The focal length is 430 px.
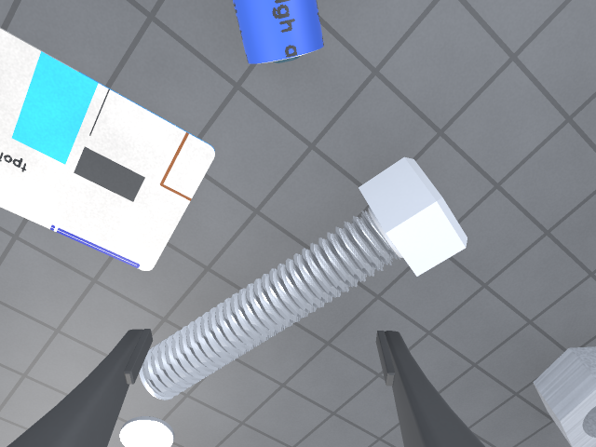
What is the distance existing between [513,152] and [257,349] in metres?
0.120

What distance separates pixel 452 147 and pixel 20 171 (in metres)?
0.139

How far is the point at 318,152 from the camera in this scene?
13.8 centimetres

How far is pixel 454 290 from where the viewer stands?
6.52 inches

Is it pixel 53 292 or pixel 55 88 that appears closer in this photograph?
pixel 55 88

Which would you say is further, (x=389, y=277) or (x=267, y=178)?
(x=389, y=277)

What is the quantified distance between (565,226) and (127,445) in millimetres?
205

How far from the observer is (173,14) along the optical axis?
0.119 meters

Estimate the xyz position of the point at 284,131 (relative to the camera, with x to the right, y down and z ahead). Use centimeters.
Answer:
(-0.4, -2.9, 13.5)

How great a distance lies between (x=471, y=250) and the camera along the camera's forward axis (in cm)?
15.8

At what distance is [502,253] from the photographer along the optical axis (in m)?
0.159

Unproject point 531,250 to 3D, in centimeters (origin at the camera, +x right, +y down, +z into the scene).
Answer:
(8.7, 1.0, 15.9)

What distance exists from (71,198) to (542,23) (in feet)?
0.508

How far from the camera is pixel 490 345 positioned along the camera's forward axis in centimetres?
17.9

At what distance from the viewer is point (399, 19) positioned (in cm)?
12.2

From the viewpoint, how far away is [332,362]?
7.07 inches

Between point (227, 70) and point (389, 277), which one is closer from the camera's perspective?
point (227, 70)
